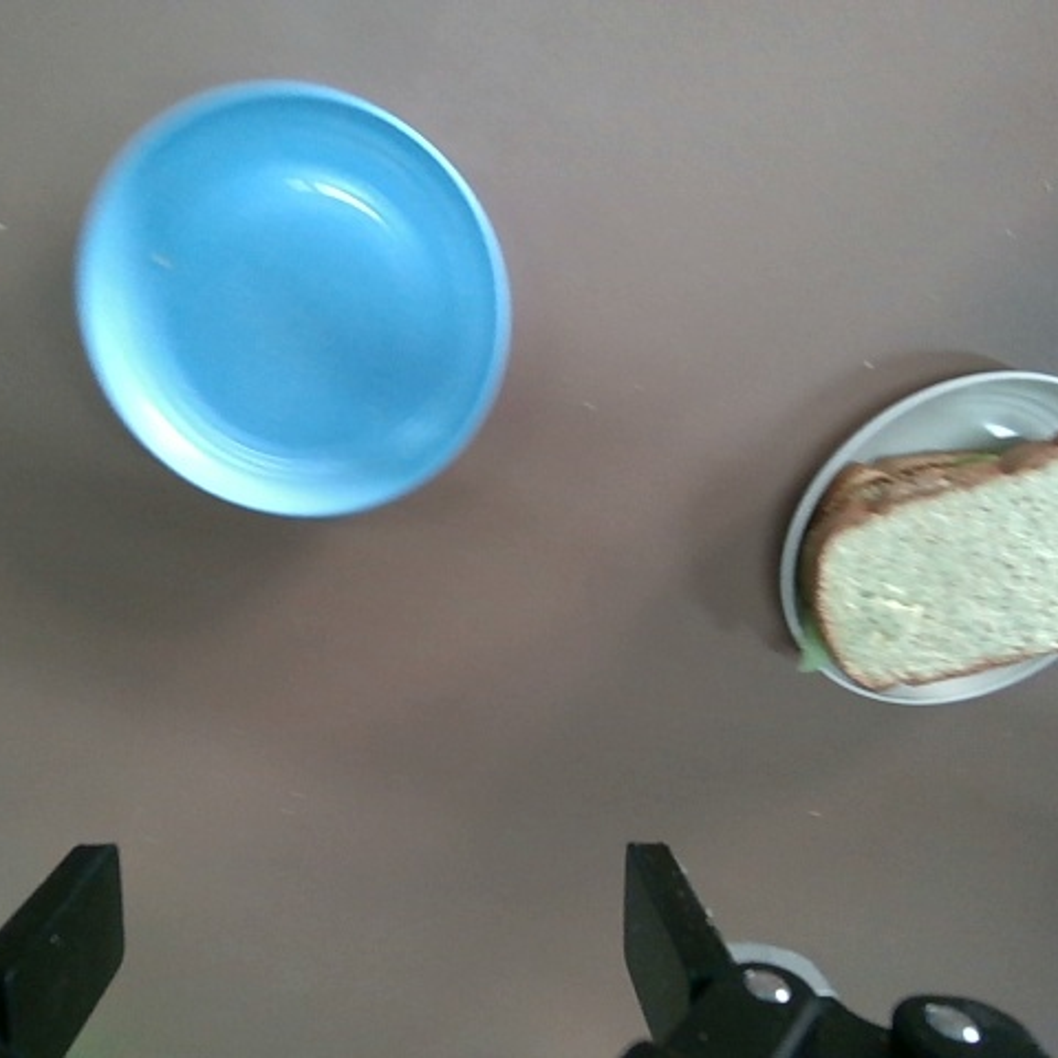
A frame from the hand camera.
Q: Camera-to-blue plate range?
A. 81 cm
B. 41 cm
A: B.
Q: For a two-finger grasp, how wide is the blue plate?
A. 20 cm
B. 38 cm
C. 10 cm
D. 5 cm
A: A.
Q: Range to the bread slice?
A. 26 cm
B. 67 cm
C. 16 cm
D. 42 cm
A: D.
